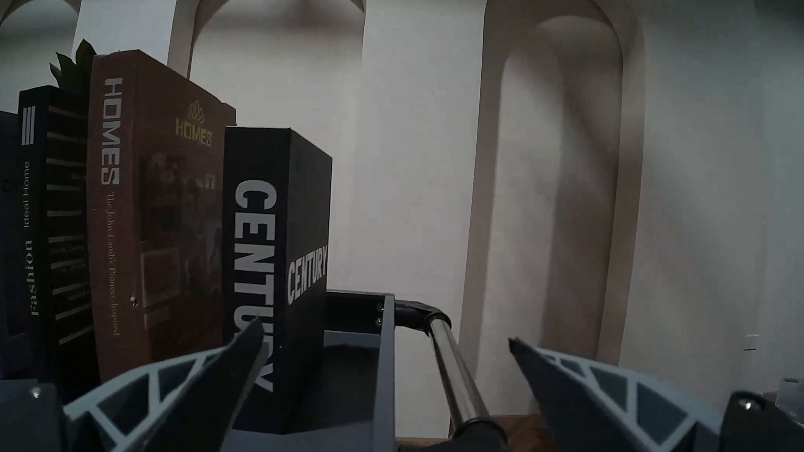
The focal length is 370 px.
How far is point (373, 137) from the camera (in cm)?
149.4
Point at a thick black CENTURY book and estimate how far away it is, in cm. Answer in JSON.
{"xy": [275, 176], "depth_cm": 24.5}
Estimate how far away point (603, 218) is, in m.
1.789
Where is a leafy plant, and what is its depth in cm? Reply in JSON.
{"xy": [74, 77], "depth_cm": 111.7}
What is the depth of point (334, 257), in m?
1.703
